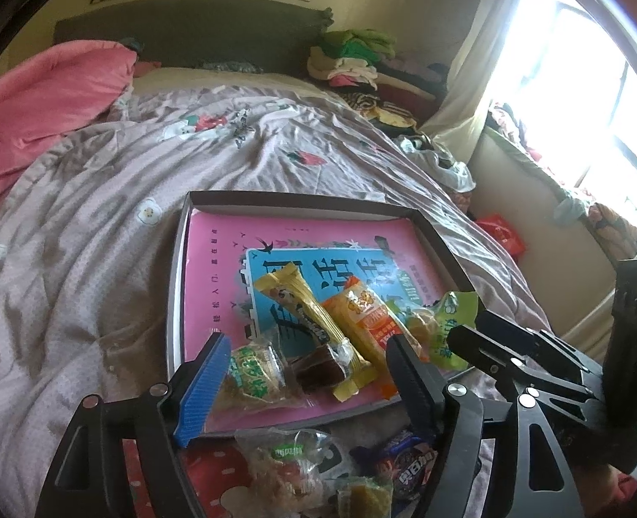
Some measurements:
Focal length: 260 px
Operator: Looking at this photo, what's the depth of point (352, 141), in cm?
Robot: 60.3 centimeters
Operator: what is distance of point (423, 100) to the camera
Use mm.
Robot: 1436 millimeters
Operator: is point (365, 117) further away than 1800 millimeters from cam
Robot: no
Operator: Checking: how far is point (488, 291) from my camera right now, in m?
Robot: 0.315 meters
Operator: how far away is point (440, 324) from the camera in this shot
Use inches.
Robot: 8.4 inches
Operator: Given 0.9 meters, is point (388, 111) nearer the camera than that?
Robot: no
